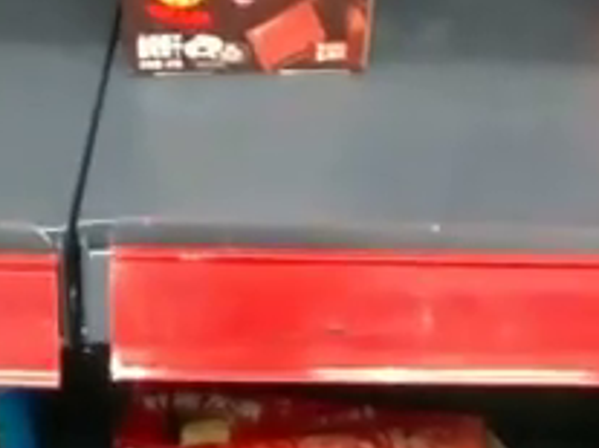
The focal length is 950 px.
How far back from the lens is the spot at pixel (502,423)? Tell me briefly.
Along the camera's viewing axis, the spot at pixel (502,423) is 68.3 cm out.
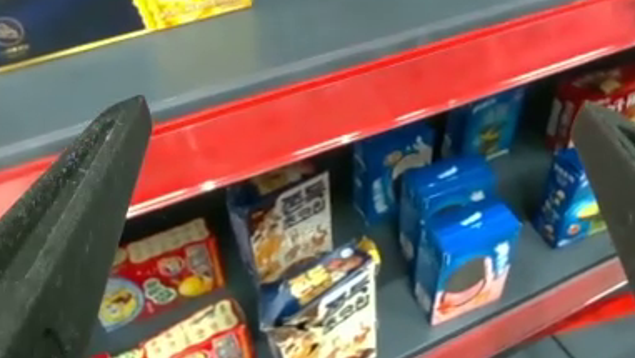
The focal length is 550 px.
How far back from the lens is the spot at pixel (504,240)? Tell me briefly.
Along the camera's viewing axis, the spot at pixel (504,240) is 56.8 cm out.
